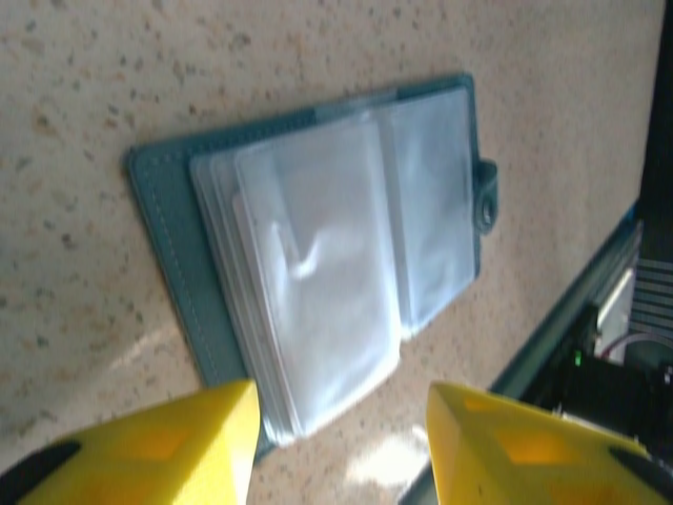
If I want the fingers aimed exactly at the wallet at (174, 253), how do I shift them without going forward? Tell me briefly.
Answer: 0.043 m left and 0.026 m up, then it's aligned.
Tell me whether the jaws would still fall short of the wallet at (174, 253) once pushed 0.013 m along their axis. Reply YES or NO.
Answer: YES
